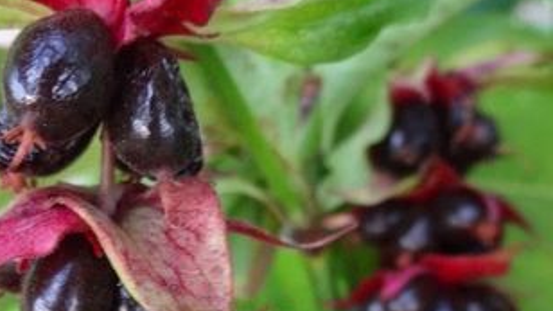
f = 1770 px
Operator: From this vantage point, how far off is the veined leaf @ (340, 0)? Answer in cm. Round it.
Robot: 16 cm
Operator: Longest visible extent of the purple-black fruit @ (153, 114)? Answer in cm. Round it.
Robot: 1 cm
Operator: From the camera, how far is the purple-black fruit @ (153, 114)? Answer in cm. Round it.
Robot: 14 cm
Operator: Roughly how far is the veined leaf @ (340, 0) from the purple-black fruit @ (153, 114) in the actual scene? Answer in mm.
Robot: 26 mm
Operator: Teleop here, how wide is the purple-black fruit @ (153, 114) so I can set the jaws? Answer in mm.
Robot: 7 mm
